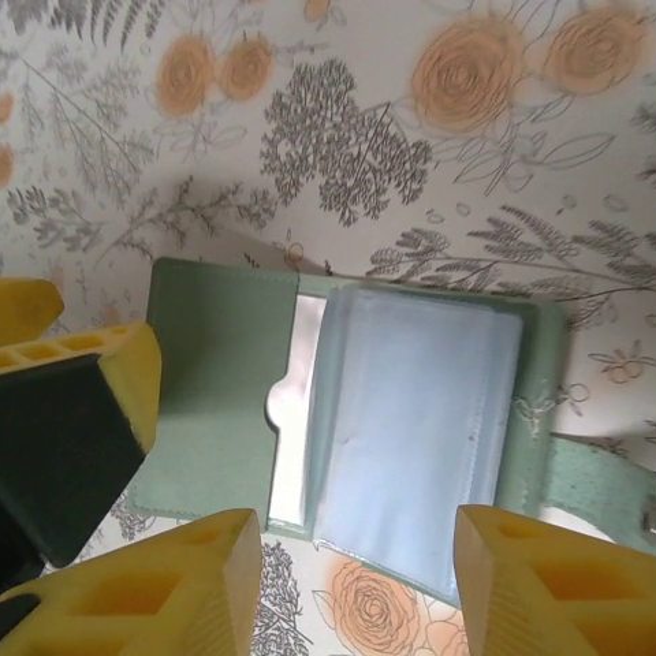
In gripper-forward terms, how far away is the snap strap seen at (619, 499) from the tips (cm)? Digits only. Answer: 4.9
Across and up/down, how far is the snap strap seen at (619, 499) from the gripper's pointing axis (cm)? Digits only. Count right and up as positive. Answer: (7.8, -3.9)
